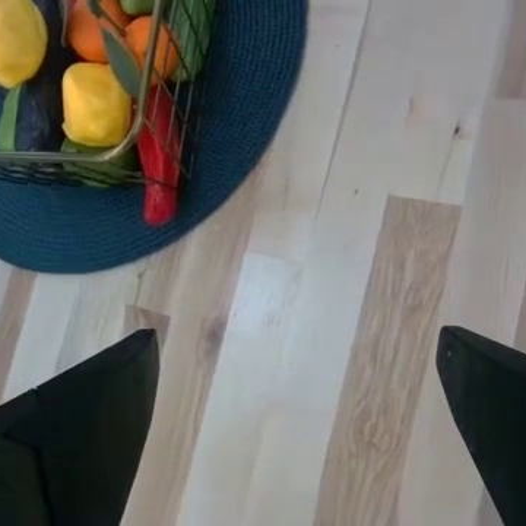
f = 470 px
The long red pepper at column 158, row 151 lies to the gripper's left.
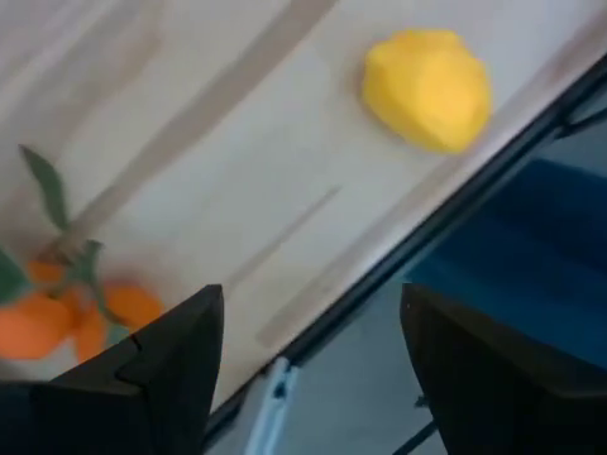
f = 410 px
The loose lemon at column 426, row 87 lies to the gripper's right.
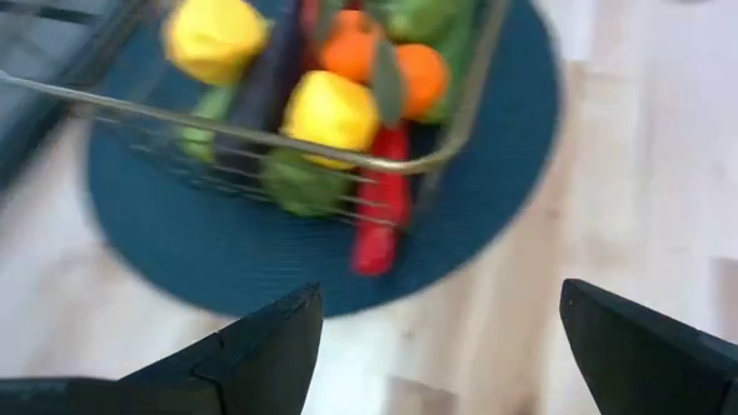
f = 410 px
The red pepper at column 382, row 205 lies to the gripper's left.
